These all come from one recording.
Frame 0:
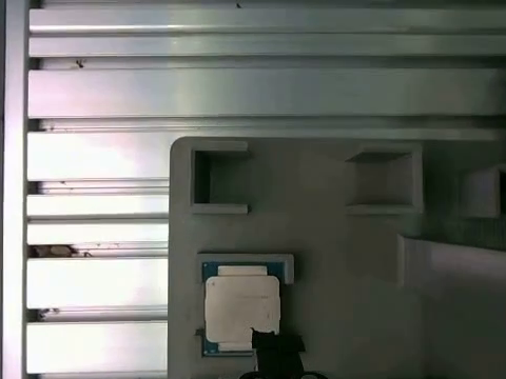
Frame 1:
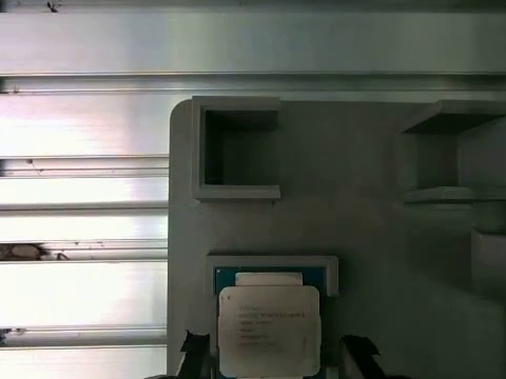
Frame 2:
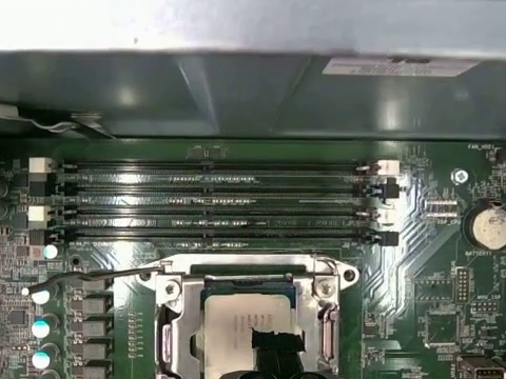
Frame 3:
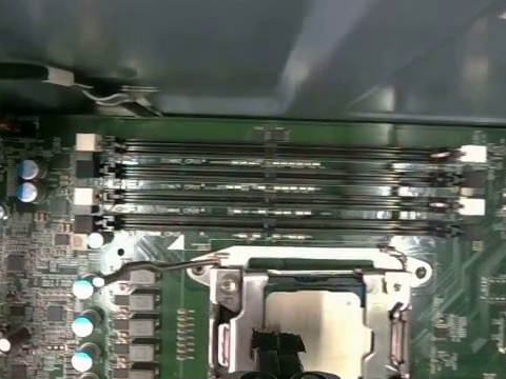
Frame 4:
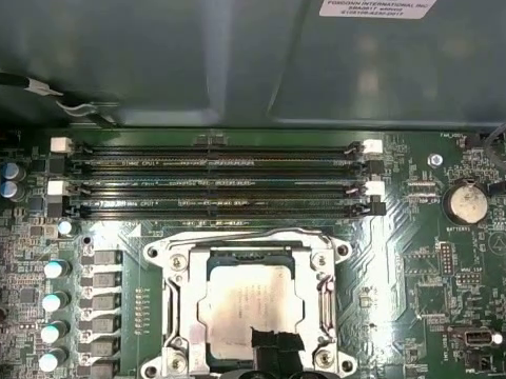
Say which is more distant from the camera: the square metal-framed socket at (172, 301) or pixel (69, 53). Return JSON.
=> {"result": "square metal-framed socket at (172, 301)"}
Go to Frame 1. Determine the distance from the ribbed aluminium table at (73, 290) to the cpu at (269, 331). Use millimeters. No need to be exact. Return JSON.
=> {"result_mm": 94}
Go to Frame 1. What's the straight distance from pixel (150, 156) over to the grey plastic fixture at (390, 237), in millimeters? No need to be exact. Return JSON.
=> {"result_mm": 118}
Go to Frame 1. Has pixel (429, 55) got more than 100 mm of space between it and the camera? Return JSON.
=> {"result": true}
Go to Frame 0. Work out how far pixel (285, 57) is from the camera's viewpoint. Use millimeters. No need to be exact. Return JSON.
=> {"result_mm": 269}
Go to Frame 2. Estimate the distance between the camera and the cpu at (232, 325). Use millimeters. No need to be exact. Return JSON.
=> {"result_mm": 187}
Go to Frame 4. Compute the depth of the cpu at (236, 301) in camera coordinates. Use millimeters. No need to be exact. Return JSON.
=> {"result_mm": 198}
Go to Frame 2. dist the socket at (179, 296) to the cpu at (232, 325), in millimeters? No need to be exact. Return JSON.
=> {"result_mm": 27}
